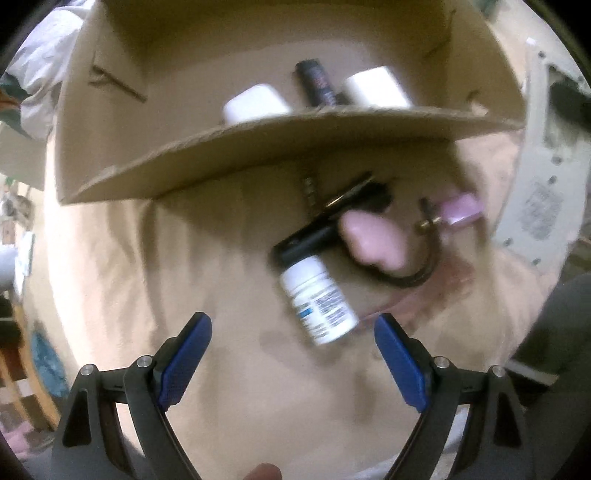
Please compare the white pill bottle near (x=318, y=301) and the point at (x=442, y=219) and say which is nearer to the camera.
The white pill bottle near (x=318, y=301) is closer to the camera.
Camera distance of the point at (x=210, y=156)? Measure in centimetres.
Looks like 9 centimetres.
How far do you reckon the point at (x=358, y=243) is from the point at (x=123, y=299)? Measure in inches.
7 inches
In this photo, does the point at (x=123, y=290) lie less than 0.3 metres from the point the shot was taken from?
Yes
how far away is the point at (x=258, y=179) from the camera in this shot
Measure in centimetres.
15 centimetres, roughly.
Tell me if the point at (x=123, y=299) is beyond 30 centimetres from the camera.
No
